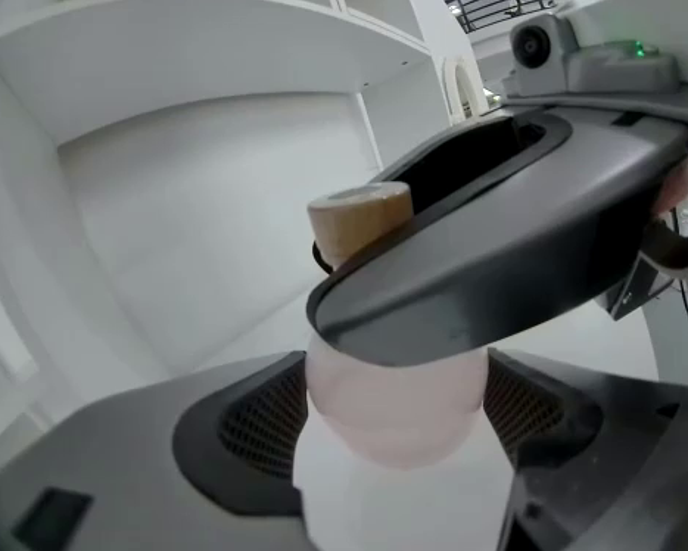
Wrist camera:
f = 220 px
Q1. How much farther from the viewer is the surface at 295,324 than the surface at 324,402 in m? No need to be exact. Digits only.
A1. 0.44

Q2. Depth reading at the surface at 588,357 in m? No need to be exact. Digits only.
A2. 0.21

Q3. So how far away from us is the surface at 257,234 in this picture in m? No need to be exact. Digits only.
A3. 0.46

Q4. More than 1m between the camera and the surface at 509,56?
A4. Yes

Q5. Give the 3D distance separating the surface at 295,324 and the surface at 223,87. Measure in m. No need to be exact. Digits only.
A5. 0.49

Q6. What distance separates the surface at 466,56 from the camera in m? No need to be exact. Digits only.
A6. 1.16

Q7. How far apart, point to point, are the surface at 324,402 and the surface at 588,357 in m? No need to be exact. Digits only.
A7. 0.41

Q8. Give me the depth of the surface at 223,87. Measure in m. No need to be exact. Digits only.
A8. 0.31

